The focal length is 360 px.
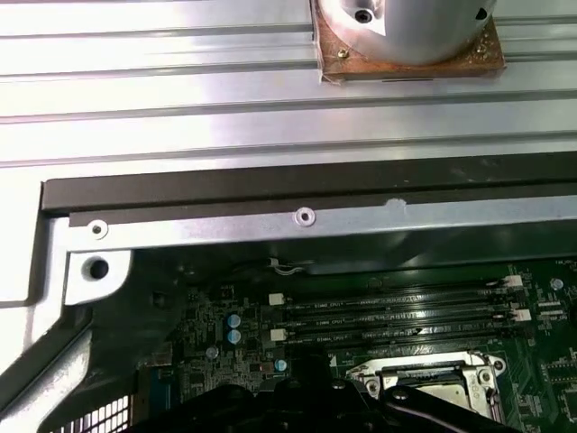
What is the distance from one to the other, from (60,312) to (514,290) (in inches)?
9.45

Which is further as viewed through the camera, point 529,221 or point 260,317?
point 260,317

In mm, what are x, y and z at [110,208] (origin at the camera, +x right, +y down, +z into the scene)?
(-43, -3, 87)

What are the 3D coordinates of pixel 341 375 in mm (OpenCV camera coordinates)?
(33, 95, 218)

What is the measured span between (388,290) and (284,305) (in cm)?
6.8

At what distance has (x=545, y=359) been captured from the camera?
225 mm

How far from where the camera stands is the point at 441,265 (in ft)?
0.775

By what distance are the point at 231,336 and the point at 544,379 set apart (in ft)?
0.649

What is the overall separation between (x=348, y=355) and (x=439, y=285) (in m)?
0.076

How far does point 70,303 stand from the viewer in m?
0.083

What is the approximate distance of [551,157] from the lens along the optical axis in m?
0.094

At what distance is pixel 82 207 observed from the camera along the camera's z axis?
0.086 m

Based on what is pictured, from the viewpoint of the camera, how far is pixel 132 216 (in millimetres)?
87

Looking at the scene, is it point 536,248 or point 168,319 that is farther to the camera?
point 536,248

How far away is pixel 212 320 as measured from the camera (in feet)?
0.739

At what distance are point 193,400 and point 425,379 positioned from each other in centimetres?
16.3

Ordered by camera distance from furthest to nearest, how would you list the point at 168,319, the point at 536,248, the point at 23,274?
1. the point at 536,248
2. the point at 168,319
3. the point at 23,274

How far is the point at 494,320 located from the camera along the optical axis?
0.742 ft

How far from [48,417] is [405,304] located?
196mm

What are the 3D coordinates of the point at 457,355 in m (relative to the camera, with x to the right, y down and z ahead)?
(0.106, 0.084, 0.221)

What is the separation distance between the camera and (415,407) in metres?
0.101

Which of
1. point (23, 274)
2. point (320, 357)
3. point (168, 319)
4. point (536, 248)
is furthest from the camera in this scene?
point (536, 248)

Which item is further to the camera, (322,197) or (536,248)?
(536,248)
